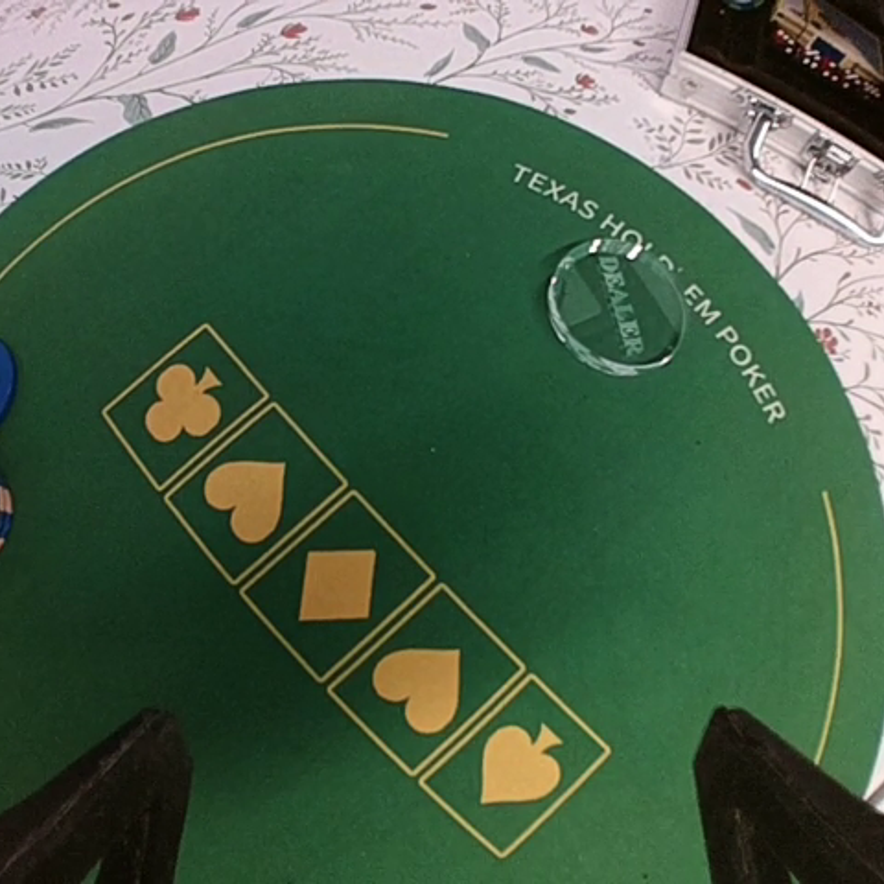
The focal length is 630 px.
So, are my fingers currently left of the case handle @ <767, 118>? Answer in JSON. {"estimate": true}
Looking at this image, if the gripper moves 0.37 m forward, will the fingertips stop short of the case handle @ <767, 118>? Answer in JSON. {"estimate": false}
